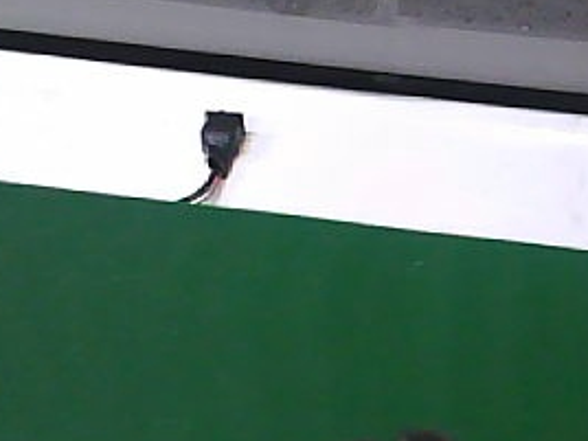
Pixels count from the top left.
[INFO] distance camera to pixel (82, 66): 635 mm.
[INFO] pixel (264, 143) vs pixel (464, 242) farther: Pixel (264, 143).
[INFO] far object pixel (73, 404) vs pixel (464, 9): Pixel (464, 9).
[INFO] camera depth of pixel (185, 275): 417 mm.
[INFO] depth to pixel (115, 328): 402 mm.
